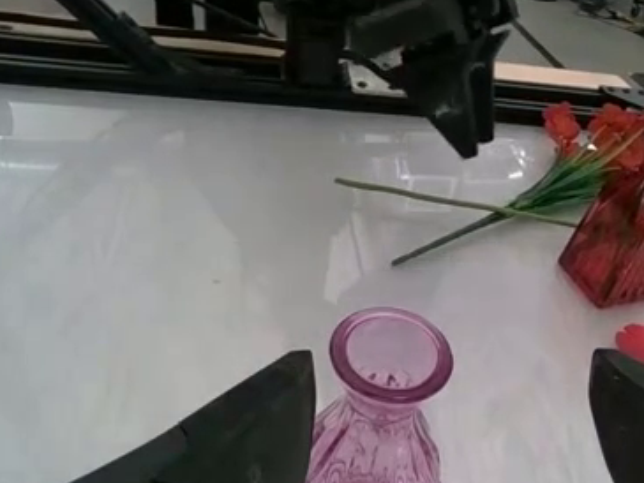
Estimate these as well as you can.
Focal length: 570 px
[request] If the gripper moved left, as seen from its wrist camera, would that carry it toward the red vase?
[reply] No
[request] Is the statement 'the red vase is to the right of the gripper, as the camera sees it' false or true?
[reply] True
